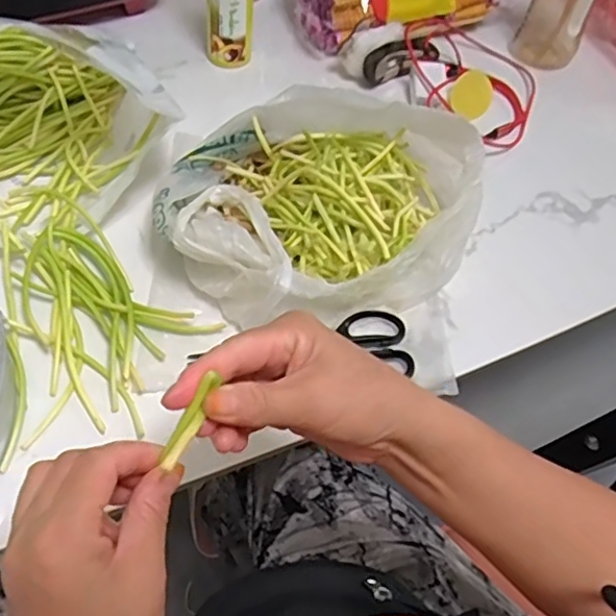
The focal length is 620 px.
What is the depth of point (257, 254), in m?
0.492
